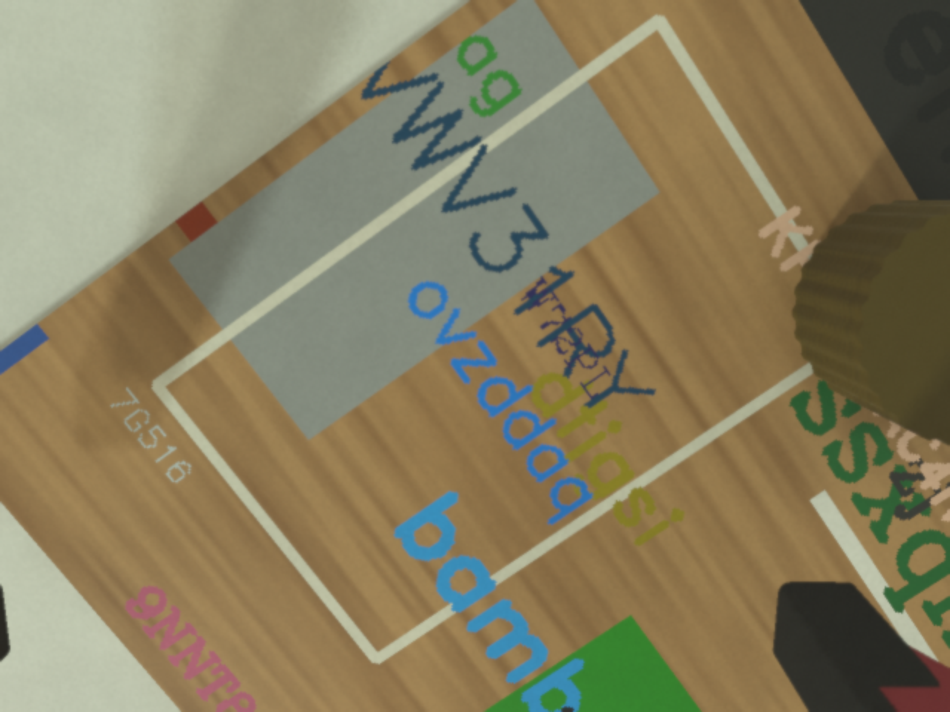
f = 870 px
<question>to reach the cap do the jaws go right?
A: No
B: Yes</question>
<answer>B: Yes</answer>
<question>State the gripper-frame displacement from the fingertips to point x=480, y=0.
A: right: 11mm, down: 77mm, forward: 24mm
B: right: 11mm, up: 77mm, forward: 24mm</question>
<answer>B: right: 11mm, up: 77mm, forward: 24mm</answer>
<question>What planar nudge makes the fingers point straight at point x=211, y=107?
A: left: 26mm, up: 64mm
B: right: 26mm, down: 64mm
C: left: 26mm, down: 64mm
D: right: 26mm, up: 64mm</question>
<answer>A: left: 26mm, up: 64mm</answer>
<question>How far in front of the tool tip does point x=211, y=107 sit along the tool axis, ignoring sideways offset?
A: 45mm
B: 24mm
C: 84mm
D: 157mm</question>
<answer>B: 24mm</answer>
